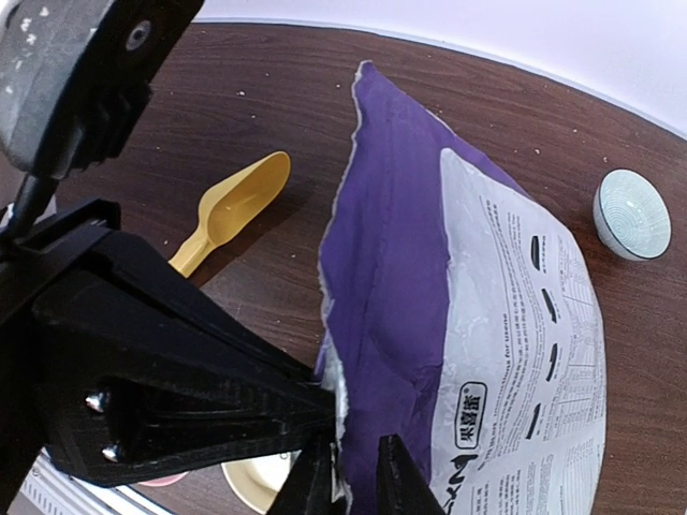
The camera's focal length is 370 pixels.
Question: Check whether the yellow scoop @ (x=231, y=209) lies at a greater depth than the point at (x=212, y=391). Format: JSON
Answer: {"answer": true}

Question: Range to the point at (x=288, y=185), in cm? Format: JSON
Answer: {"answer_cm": 41.4}

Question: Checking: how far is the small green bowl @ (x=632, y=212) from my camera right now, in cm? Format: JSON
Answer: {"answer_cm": 34.5}

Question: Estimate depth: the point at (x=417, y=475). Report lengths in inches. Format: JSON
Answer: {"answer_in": 2.7}

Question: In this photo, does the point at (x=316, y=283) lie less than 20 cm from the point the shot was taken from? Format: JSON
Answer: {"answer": false}

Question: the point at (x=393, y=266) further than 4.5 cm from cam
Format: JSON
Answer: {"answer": true}

